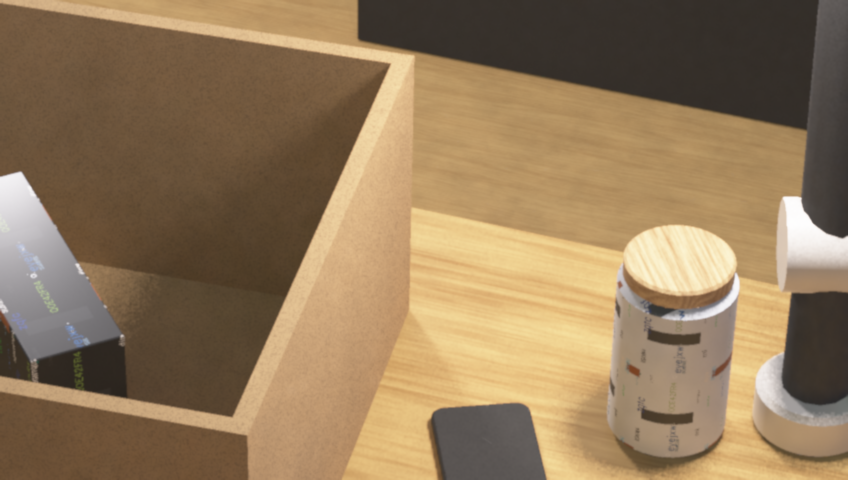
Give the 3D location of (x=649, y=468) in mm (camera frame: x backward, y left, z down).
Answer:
(-2116, -152, 154)

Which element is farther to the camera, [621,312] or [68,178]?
[68,178]

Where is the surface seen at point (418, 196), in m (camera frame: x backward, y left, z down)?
(-3.517, 0.006, -0.049)

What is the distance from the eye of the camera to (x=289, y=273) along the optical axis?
223.6cm

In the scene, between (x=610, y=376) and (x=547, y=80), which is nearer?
(x=610, y=376)

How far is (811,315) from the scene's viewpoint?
207.4 centimetres

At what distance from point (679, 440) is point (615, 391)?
5.4 cm

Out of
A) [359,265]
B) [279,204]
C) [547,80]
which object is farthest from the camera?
[547,80]

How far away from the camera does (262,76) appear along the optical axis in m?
2.136

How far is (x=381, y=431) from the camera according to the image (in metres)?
2.141

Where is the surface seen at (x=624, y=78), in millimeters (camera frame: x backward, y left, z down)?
(-3666, -235, -189)

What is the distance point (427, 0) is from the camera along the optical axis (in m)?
3.690

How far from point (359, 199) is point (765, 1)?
161.0cm

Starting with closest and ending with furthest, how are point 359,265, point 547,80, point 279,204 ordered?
1. point 359,265
2. point 279,204
3. point 547,80

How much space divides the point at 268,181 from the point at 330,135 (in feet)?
0.216

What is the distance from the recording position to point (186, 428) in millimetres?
1811

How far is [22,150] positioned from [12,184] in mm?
153

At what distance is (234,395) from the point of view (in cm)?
216.3

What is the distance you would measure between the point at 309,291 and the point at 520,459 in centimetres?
26.7

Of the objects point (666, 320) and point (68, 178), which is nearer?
point (666, 320)

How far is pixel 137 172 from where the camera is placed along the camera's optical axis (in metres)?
2.214

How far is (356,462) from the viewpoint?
2.115m

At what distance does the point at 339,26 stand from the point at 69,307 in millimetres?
1836
